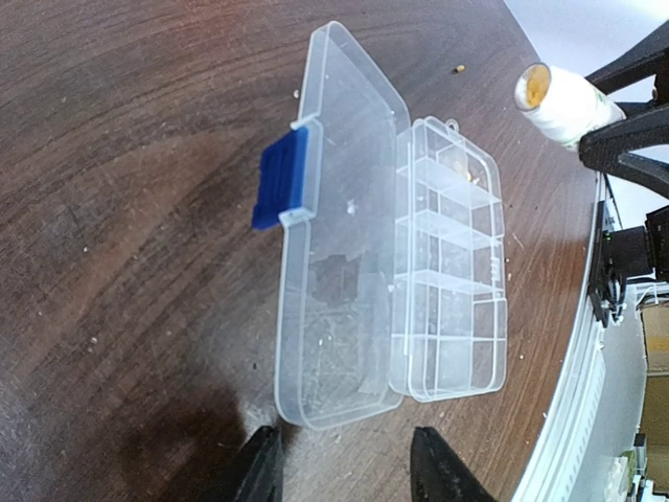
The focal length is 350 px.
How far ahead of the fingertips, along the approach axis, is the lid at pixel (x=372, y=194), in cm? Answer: 6.3 cm
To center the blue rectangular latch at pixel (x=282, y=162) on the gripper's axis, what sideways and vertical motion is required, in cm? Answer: left by 1.8 cm / up by 7.3 cm
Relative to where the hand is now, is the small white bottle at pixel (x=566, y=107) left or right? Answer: right
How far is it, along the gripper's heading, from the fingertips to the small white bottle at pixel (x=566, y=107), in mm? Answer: 53 mm
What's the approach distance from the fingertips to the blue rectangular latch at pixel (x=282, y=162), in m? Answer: 0.030 m
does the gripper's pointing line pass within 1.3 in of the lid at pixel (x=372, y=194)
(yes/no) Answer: no
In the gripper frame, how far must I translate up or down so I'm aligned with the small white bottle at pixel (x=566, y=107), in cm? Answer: up by 9.5 cm
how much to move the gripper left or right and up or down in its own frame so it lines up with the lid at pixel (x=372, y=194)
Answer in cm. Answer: right by 0.9 cm / up by 5.7 cm
